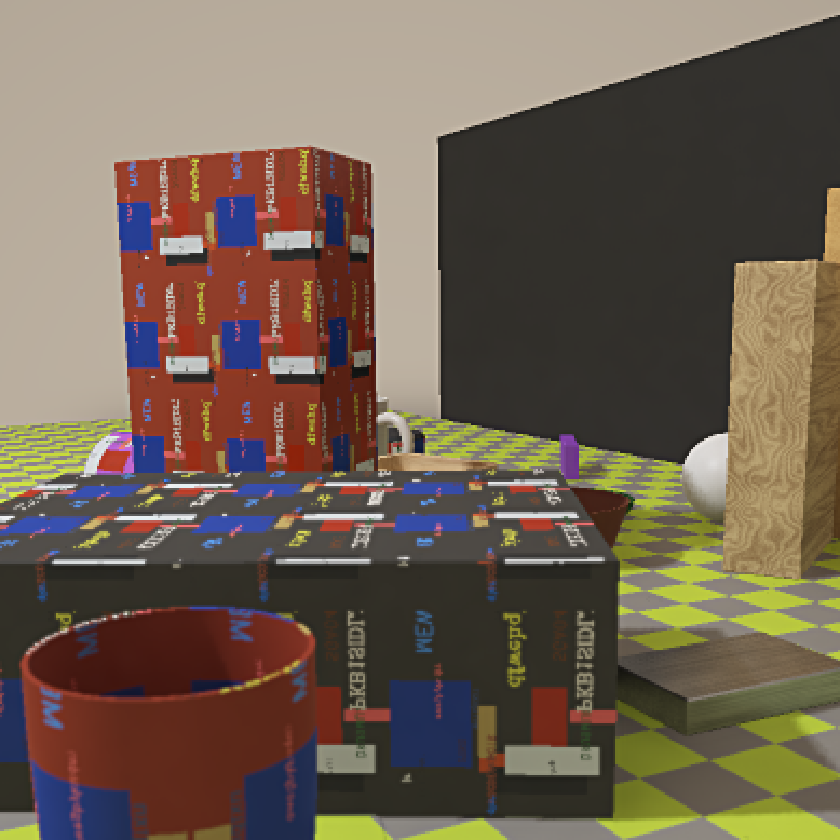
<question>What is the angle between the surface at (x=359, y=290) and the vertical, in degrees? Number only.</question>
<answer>0</answer>
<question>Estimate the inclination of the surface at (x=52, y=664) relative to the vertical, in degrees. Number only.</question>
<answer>0</answer>
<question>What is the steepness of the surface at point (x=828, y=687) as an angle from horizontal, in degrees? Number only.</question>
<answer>90</answer>
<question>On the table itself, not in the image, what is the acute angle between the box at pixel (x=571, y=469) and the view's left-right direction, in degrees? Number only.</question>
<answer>86</answer>
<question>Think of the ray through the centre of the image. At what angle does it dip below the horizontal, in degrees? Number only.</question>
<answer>6</answer>
